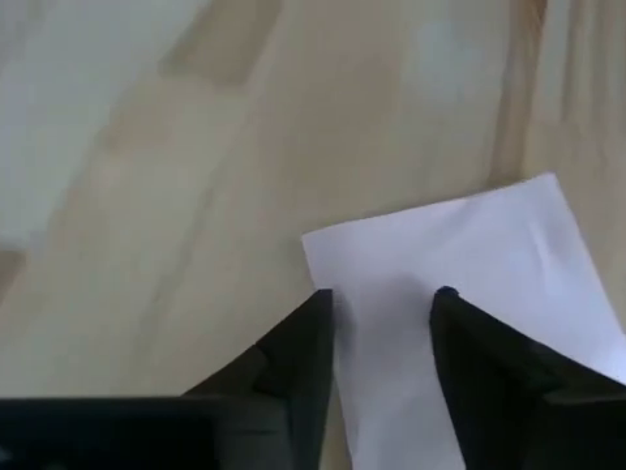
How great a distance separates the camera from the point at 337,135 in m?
0.124

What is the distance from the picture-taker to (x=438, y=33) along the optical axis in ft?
0.439

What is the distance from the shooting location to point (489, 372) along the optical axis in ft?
0.224

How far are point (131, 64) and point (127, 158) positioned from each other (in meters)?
0.034

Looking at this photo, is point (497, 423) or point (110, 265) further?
point (110, 265)

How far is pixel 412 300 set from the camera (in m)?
0.107

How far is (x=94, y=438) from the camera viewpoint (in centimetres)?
3.6

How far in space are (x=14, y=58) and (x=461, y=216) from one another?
0.149 m

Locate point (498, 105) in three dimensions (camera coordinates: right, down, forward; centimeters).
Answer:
(5.6, -3.9, 12.3)

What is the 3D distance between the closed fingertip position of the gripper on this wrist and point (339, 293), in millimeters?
13

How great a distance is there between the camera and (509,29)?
0.433ft

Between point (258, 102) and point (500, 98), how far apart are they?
73 millimetres

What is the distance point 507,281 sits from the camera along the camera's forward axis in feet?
0.347

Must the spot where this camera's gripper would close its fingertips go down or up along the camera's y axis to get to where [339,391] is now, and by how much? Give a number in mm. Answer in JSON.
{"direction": "down", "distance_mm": 19}

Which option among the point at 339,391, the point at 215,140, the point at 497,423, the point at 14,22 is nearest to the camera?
the point at 497,423

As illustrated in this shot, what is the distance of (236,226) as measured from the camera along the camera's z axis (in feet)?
0.385

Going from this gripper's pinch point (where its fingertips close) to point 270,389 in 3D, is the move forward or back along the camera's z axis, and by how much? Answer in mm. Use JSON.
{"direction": "back", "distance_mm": 48}

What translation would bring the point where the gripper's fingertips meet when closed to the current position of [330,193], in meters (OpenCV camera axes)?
(-0.015, -0.030, 0.010)

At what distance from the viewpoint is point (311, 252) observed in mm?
113

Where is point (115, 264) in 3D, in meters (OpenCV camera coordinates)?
(-0.052, 0.008, 0.117)

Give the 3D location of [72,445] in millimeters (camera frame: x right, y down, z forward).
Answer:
(-20, 18, 37)

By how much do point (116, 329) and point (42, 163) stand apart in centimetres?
5.7

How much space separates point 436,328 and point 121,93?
116mm

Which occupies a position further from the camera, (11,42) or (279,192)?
(11,42)

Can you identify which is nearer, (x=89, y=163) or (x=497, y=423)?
(x=497, y=423)

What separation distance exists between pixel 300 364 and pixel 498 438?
3.4cm

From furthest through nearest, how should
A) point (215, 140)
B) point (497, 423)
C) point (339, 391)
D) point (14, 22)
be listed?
point (14, 22), point (215, 140), point (339, 391), point (497, 423)
